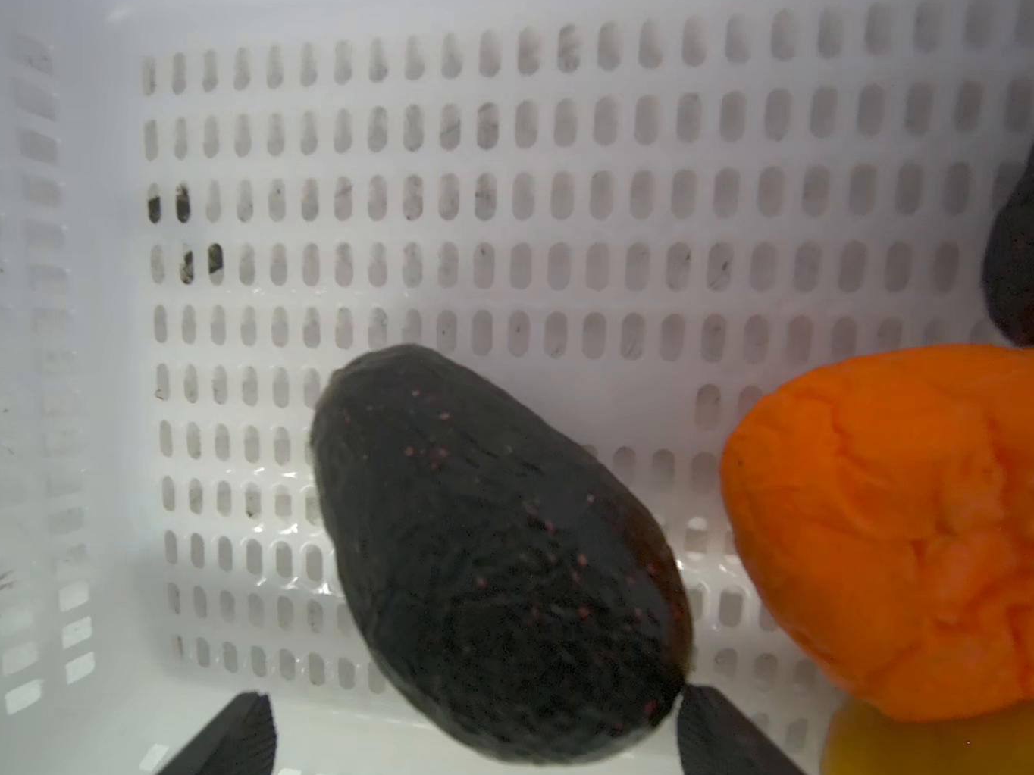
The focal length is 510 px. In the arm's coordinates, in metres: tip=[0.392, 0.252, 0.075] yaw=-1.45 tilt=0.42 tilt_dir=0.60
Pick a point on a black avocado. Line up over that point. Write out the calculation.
Black avocado: pixel (506, 563)
Where the gripper would land: (464, 715)
Offset right in the picture ≈ 0.009 m
Offset up in the picture ≈ 0.029 m
Picture right, in the arm's axes = (cos(yaw), sin(yaw)) = (cos(-1.45), sin(-1.45)) = (0.121, -0.993)
Picture up, in the arm's axes = (-sin(yaw), cos(yaw)) = (0.993, 0.121)
Move = offset right * picture right + offset up * picture up = 0.009 * (0.121, -0.993) + 0.029 * (0.993, 0.121) = (0.030, -0.005) m
Goal = tip + move = (0.392, 0.252) + (0.030, -0.005) = (0.422, 0.247) m
Distance to move = sqrt(0.030^2 + (-0.005)^2) = 0.030 m
Lined up before the move (within 0.02 m)? 0.030 >= 0.02, so no
